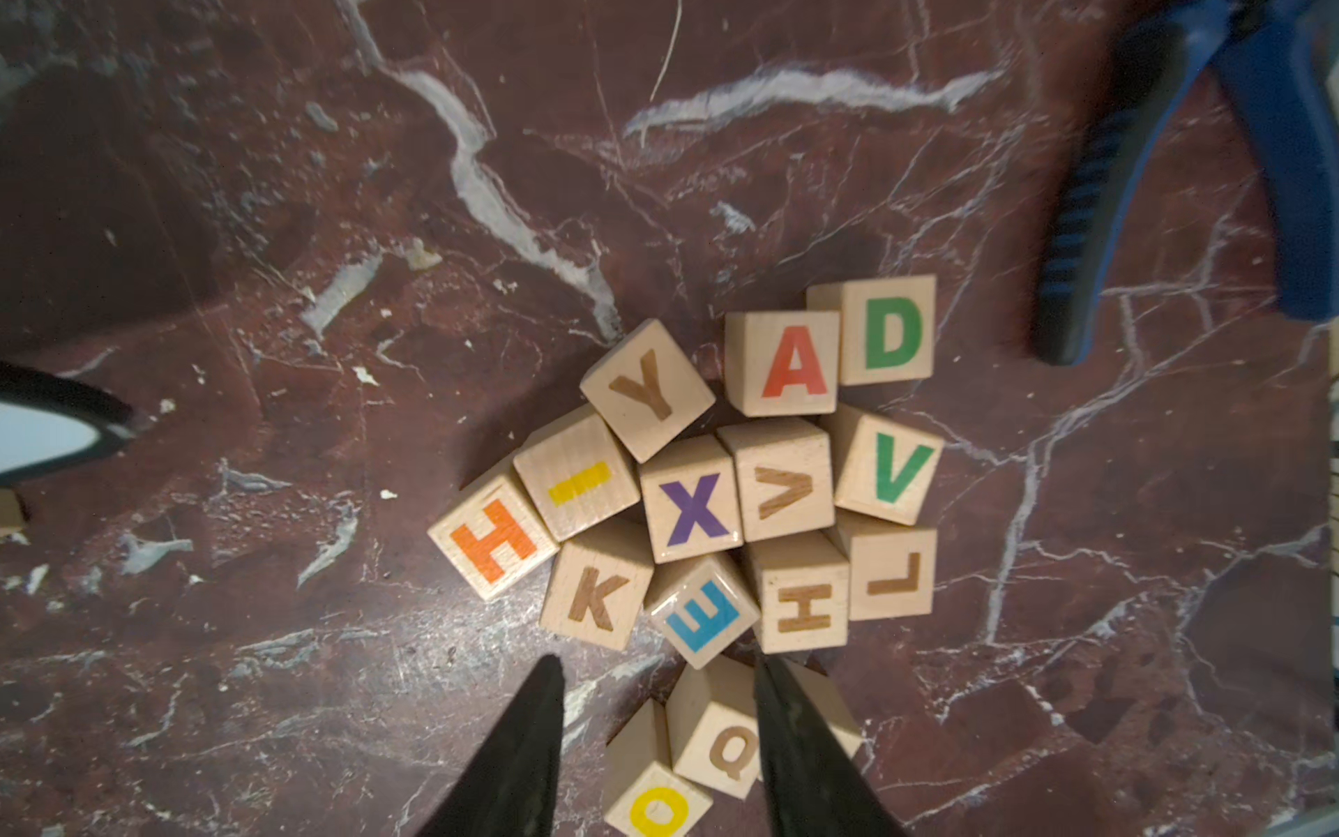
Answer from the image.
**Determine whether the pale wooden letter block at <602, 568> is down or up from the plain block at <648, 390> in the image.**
down

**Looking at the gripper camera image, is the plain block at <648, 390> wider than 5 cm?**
No

